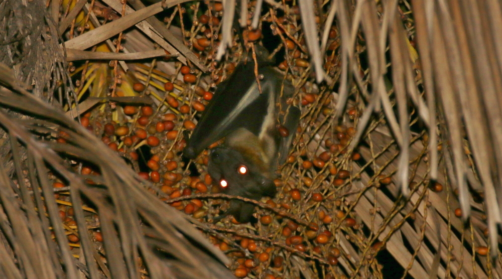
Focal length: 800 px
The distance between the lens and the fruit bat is 92cm.
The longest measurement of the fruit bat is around 19cm.
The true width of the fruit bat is 11cm.
